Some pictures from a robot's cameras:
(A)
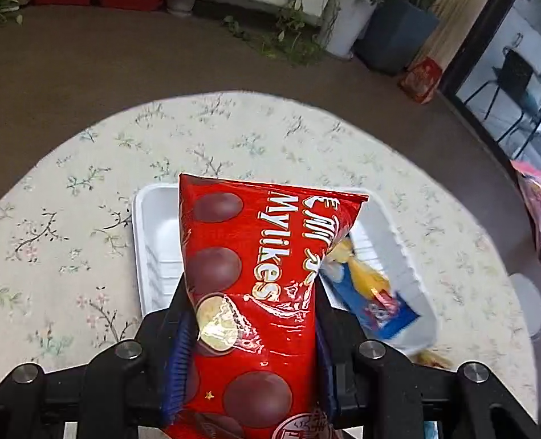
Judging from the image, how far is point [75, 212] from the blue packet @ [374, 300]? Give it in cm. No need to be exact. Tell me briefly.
Roughly 29 cm.
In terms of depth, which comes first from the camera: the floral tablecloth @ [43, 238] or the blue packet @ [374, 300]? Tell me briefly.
The nearer one is the floral tablecloth.
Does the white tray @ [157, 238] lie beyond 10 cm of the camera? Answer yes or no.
yes
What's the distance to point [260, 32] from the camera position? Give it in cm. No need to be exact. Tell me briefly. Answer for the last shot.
Roughly 183 cm.
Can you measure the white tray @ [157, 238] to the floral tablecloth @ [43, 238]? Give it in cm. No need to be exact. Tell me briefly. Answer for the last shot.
About 11 cm apart.
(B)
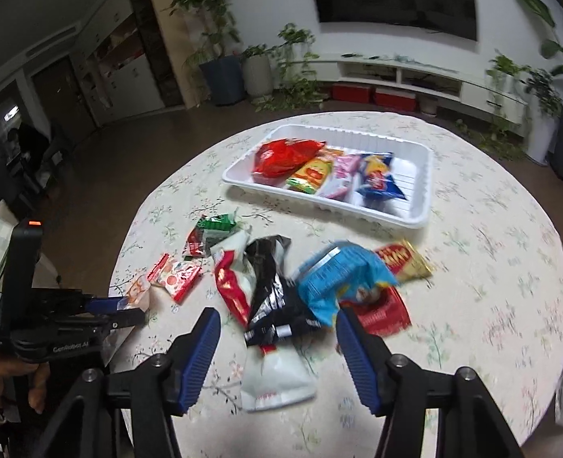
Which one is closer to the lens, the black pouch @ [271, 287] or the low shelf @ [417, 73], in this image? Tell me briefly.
The black pouch is closer.
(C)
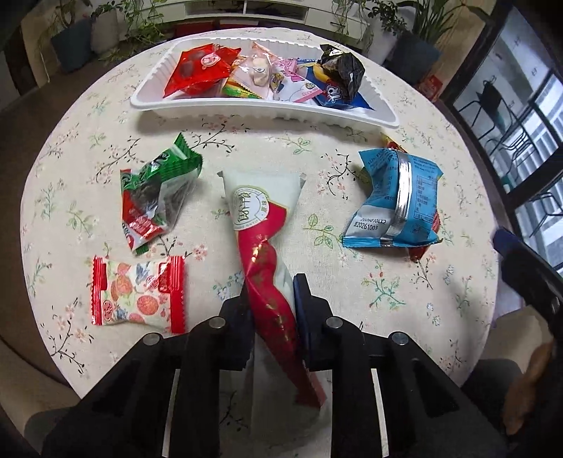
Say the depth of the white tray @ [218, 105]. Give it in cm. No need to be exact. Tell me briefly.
16 cm from the camera.
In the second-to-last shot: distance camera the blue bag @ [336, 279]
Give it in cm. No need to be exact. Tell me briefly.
18 cm from the camera.
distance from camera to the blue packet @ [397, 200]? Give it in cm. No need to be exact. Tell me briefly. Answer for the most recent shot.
13 cm from the camera.
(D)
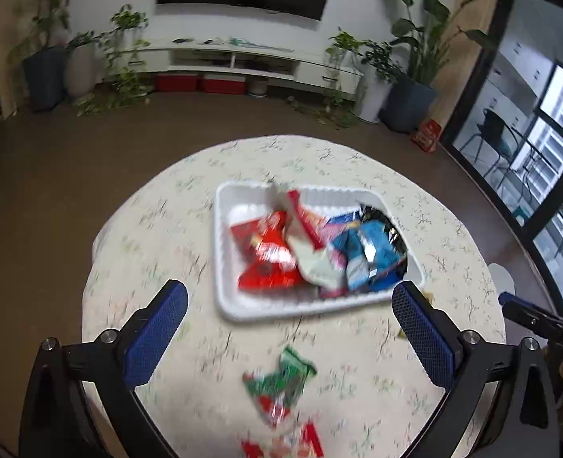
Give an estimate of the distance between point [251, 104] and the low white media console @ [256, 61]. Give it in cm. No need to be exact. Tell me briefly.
The distance is about 40 cm.
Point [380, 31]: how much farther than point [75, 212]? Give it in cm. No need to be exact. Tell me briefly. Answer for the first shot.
164 cm, approximately.
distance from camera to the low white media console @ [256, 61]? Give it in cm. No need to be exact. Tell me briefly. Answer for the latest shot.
It's about 175 cm away.
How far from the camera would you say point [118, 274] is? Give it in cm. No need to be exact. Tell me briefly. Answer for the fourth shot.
I'd estimate 26 cm.
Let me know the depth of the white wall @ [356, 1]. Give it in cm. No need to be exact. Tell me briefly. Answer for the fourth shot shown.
The white wall @ [356, 1] sits about 141 cm away.
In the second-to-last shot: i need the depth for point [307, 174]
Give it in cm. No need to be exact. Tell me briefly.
I'd estimate 17 cm.
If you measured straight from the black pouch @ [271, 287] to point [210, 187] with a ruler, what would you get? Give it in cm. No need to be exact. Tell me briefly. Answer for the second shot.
roughly 25 cm
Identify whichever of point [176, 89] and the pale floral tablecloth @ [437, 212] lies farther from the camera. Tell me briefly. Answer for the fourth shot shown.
That would be point [176, 89].
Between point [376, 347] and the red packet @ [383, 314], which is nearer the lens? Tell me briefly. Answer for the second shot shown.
Point [376, 347], it seems.
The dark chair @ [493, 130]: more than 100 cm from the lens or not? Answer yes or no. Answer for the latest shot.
yes
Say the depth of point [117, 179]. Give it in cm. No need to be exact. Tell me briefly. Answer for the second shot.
Point [117, 179] sits about 181 cm away.
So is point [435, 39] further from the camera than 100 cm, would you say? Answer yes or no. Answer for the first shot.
yes
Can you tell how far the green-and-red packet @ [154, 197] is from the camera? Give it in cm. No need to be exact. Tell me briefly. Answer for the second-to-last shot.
I'd say 12 cm.
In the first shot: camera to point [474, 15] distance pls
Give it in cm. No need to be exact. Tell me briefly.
188 cm, roughly.
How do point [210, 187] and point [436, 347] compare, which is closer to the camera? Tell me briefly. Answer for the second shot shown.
Closer: point [436, 347]
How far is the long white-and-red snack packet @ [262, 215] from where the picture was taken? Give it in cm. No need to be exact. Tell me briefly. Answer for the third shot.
Estimated at 11 cm.
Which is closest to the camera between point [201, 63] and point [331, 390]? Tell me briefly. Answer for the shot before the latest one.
Point [331, 390] is closer to the camera.
